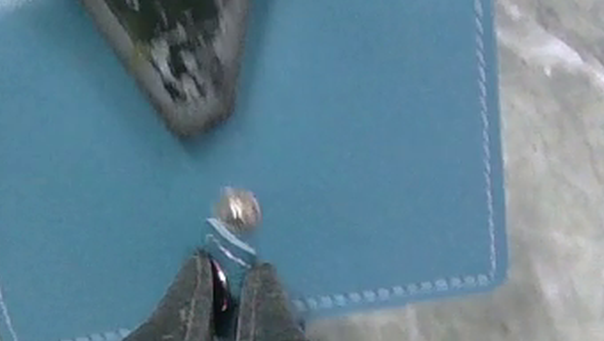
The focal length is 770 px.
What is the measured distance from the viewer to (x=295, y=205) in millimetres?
146

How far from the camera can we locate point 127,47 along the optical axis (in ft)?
0.430

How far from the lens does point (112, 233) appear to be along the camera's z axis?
0.475 feet

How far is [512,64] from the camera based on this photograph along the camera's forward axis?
25.1cm

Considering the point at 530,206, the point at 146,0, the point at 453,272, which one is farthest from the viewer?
the point at 530,206

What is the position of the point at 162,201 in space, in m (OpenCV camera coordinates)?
(-0.026, 0.006, 0.144)

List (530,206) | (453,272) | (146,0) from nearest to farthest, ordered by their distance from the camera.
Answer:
(146,0), (453,272), (530,206)

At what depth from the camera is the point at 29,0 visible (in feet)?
0.437

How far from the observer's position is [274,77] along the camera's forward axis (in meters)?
0.140

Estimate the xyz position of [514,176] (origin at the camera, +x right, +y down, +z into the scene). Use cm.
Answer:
(6.3, 0.2, 23.5)

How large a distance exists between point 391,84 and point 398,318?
9.4cm

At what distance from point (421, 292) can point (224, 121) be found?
51 mm

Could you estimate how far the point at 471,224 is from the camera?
0.488 feet

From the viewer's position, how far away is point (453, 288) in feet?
0.496

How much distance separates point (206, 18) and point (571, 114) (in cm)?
15.1

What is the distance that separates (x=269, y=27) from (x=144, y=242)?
0.047 metres

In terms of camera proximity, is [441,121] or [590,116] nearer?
[441,121]

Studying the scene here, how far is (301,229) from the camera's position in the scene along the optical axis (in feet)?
0.482

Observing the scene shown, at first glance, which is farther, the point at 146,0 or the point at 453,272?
the point at 453,272

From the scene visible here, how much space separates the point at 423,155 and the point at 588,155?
115 millimetres

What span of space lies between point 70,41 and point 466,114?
2.87 inches

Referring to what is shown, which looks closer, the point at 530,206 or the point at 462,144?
the point at 462,144

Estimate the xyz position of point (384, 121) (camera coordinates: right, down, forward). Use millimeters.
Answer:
(15, -9, 143)
